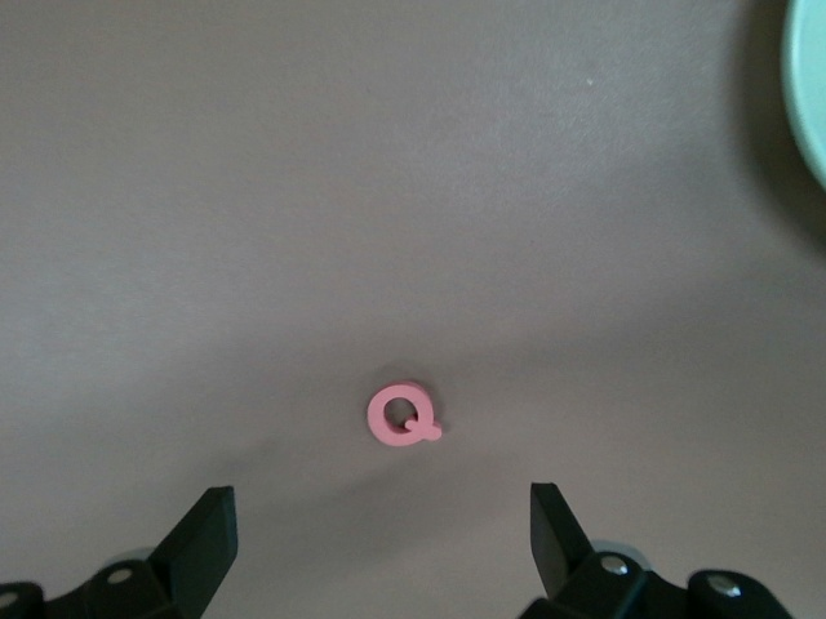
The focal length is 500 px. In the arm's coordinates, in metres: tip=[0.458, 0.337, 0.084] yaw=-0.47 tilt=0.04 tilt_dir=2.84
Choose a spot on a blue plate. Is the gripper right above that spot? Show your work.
Blue plate: at (804, 45)
Spot straight below the gripper: (400, 406)
Offset right in the picture: about 0.182 m
Offset up in the picture: about 0.168 m
Picture right, in the arm's axes = (cos(yaw), sin(yaw)) = (cos(-0.47), sin(-0.47)) = (0.892, -0.453)
Picture up, in the arm's axes = (-sin(yaw), cos(yaw)) = (0.453, 0.892)
Move = offset right * picture right + offset up * picture up = 0.182 * (0.892, -0.453) + 0.168 * (0.453, 0.892) = (0.238, 0.067) m
New position = tip + move = (0.458, 0.337) + (0.238, 0.067) = (0.696, 0.404) m
Length of the move = sqrt(0.238^2 + 0.067^2) = 0.247 m
Lined up (within 0.02 m)? 0.247 >= 0.02, so no
